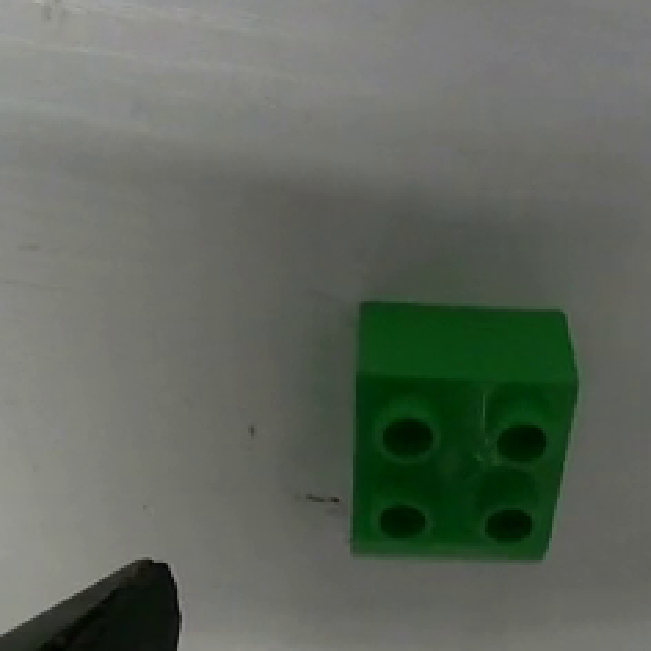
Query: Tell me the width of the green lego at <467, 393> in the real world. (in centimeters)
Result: Around 3 centimeters across.
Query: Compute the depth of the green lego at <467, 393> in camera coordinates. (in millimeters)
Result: Close to 153 millimeters.
